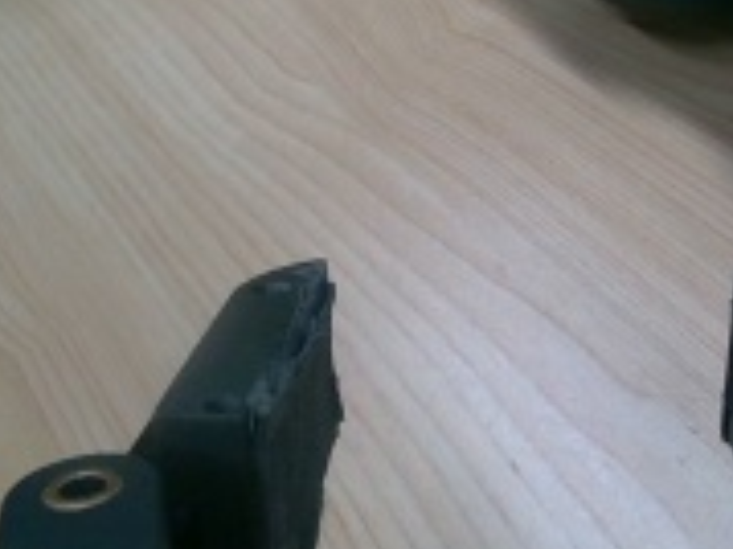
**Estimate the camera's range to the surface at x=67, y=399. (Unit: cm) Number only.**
24.6

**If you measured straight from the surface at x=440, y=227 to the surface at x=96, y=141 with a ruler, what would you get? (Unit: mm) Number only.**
129

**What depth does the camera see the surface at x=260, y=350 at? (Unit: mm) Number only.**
83

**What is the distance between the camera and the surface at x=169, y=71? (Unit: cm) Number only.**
31.8

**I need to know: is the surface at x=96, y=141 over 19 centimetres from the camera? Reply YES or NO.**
YES

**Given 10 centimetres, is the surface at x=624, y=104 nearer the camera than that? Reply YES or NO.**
NO

